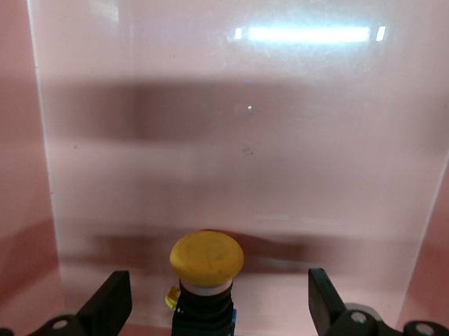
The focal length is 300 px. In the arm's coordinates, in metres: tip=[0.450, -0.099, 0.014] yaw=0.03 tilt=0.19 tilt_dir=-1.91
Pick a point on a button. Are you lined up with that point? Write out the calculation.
Button: at (205, 287)
Spot straight below the gripper: (219, 276)
Offset right in the picture ~ -0.006 m
Offset up in the picture ~ 0.001 m
Picture right, in the arm's axes = (cos(yaw), sin(yaw)) = (cos(0.03), sin(0.03)) = (1.000, 0.030)
Picture up, in the arm's axes = (-sin(yaw), cos(yaw)) = (-0.030, 1.000)
Move = offset right * picture right + offset up * picture up = -0.006 * (1.000, 0.030) + 0.001 * (-0.030, 1.000) = (-0.006, 0.001) m
Goal = tip + move = (0.450, -0.099) + (-0.006, 0.001) = (0.444, -0.098) m
Length of the move = sqrt((-0.006)**2 + 0.001**2) = 0.006 m
Lined up (within 0.02 m)? 0.006 < 0.02, so yes
